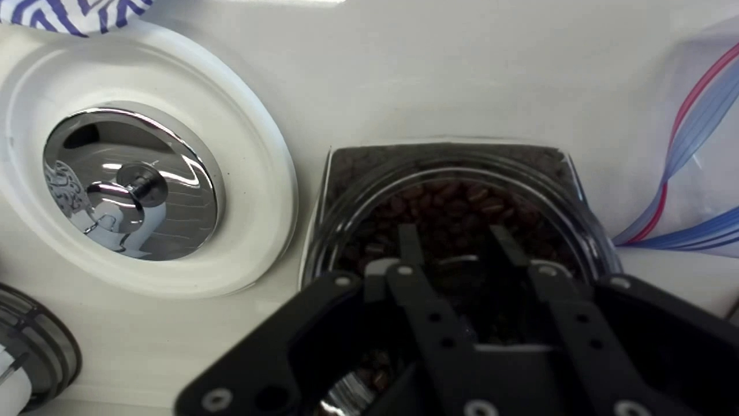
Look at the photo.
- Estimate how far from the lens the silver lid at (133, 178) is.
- approx. 30.8cm
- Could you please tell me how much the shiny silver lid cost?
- I can't tell from the photo how much the lid cost.
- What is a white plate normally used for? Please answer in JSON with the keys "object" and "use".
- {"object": "white plate", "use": "serving or holding food"}
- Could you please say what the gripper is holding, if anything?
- Nothing that can be clearly seen
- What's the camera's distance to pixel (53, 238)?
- approx. 33.8cm
